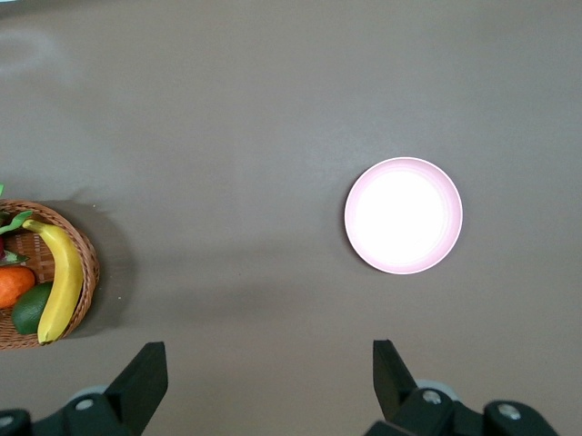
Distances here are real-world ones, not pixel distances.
Query: How much is the distance from the spot at pixel (546, 190) to the spot at pixel (299, 109)?
Result: 44.7 centimeters
Query: The spot at pixel (546, 190) is how far from the camera?
Result: 59.9 centimeters
Query: The spot at pixel (464, 75) closer than 43 centimeters to the lens?
Result: No
